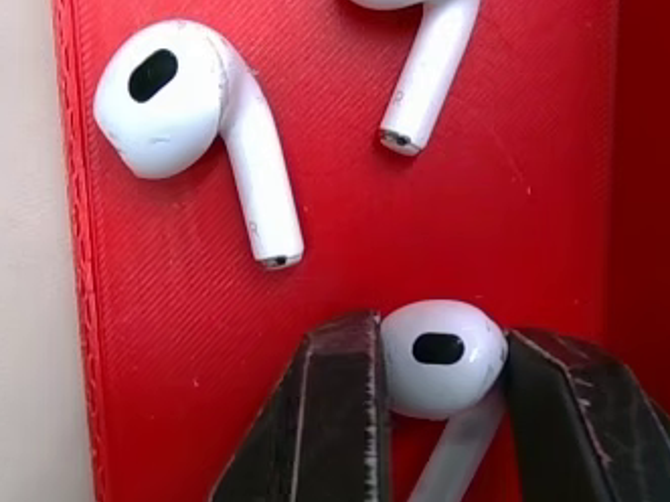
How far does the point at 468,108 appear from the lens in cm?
10.2

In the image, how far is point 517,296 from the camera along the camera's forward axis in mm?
106

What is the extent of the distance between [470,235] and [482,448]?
0.027m

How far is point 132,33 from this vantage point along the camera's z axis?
0.096 m

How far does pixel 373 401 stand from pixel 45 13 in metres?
0.060

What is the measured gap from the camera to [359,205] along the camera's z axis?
0.101 m

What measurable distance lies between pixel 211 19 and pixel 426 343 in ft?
0.149

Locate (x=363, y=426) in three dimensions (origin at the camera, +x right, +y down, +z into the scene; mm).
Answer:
(3, 15, 69)

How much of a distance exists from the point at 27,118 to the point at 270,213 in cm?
3.1

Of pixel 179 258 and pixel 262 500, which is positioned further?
pixel 179 258

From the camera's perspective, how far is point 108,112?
0.087 meters

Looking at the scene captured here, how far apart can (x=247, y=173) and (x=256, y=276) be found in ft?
0.046

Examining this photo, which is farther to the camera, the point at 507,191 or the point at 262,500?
the point at 507,191

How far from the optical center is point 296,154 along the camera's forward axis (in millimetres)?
100

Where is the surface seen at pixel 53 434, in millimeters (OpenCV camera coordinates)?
(-35, 23, 101)

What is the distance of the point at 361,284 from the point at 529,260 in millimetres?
23

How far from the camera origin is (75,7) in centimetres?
9.5

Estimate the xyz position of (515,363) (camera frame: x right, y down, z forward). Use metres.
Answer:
(0.021, 0.013, 0.093)

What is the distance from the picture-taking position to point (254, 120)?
0.305 feet

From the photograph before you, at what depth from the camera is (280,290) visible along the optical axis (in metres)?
0.101
